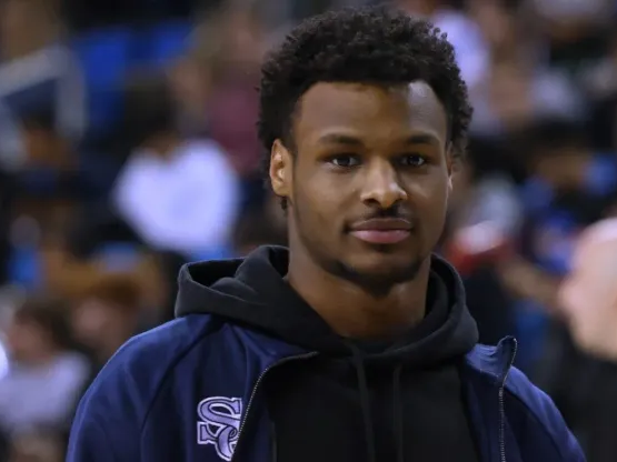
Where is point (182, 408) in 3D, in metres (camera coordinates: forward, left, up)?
(4.27, 0.21, -0.29)

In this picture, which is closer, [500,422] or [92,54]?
[500,422]

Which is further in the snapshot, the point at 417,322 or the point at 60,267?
the point at 60,267

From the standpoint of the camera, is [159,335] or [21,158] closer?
[159,335]

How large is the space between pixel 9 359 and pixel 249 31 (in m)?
3.46

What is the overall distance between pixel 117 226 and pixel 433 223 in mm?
8339

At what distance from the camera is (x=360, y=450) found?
4.36 metres

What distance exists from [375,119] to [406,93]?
0.33 feet

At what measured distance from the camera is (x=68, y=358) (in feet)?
34.8

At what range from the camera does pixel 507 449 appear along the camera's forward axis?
4517 mm

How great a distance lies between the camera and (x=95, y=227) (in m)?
12.5

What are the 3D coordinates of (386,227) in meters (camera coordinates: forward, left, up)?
(4.25, -0.13, 0.01)

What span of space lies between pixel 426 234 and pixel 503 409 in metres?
0.43

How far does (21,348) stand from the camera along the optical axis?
35.7 feet

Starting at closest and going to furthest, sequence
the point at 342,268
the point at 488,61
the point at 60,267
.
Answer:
the point at 342,268 < the point at 60,267 < the point at 488,61

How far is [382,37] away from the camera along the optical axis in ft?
14.7

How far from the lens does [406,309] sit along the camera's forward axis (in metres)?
4.55

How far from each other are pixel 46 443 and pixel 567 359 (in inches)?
103

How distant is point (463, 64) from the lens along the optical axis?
13.6m

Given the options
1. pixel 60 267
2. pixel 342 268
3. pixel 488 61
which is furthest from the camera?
pixel 488 61

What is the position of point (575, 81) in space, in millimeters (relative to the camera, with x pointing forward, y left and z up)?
(13655, -1398, 784)

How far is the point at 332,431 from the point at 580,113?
894 cm

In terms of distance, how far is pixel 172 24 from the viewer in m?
15.0
